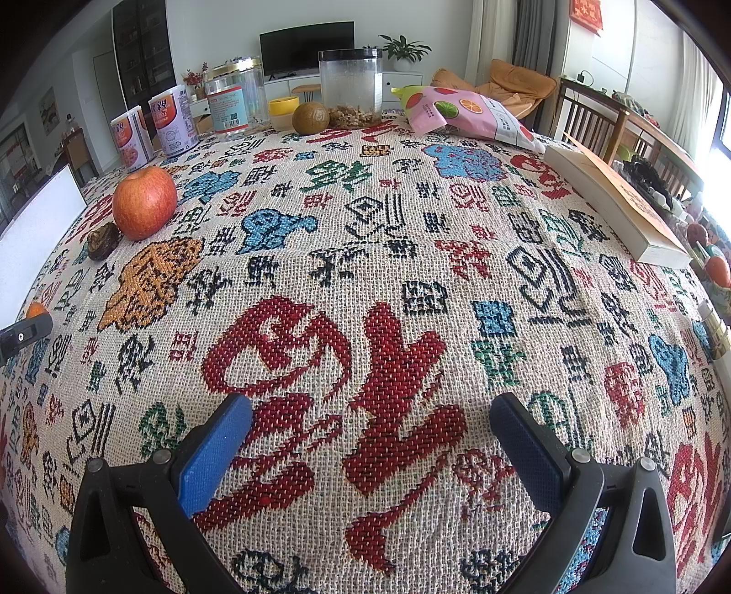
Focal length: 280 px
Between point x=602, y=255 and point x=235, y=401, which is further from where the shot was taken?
Point x=602, y=255 is the farther one.

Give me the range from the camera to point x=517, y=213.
19.3cm from the camera.

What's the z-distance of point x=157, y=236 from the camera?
It's roughly 18.7cm from the lens.

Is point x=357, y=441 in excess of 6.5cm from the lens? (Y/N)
Y

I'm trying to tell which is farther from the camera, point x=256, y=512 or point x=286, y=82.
Point x=286, y=82 is further away.

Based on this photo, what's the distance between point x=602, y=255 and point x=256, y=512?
The distance is about 28.3cm.

